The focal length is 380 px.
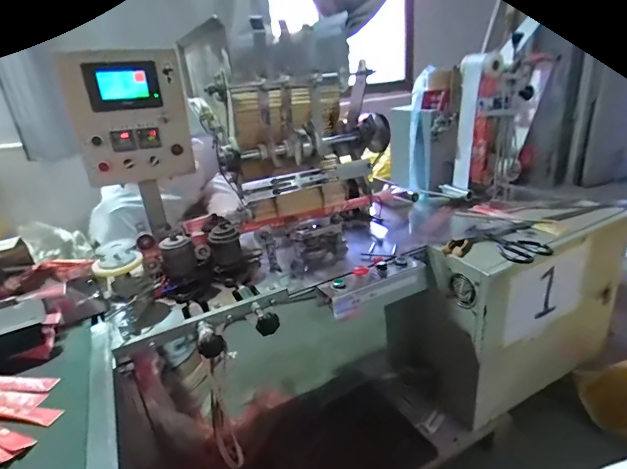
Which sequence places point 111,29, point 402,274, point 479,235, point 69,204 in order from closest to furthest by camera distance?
point 402,274
point 479,235
point 111,29
point 69,204

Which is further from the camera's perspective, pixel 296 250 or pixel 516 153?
pixel 516 153

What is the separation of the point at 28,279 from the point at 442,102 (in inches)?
48.90

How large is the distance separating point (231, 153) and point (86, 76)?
346 mm

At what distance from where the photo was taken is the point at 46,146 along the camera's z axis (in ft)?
5.60

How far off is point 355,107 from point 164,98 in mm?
474

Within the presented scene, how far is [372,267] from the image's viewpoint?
890 millimetres

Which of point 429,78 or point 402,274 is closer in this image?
point 402,274

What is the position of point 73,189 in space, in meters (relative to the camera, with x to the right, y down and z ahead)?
(-1.132, -0.210, 1.778)

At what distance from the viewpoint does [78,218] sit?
180.4cm

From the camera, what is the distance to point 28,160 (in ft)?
5.57

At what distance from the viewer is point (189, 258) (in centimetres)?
79.7

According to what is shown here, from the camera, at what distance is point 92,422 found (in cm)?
54.3

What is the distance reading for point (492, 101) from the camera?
1.15 m

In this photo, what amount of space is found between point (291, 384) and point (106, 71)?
1.02 meters

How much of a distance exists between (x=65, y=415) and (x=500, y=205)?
1157mm

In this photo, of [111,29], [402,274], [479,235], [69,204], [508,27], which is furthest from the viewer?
[69,204]

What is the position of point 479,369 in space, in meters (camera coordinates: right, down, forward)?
(0.425, 0.345, 0.964)

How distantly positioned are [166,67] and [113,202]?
3.056 ft

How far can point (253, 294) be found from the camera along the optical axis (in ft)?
2.67

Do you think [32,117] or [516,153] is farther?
[32,117]

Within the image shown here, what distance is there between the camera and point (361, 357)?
1140 mm

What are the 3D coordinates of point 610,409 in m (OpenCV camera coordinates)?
(0.818, 0.484, 1.040)
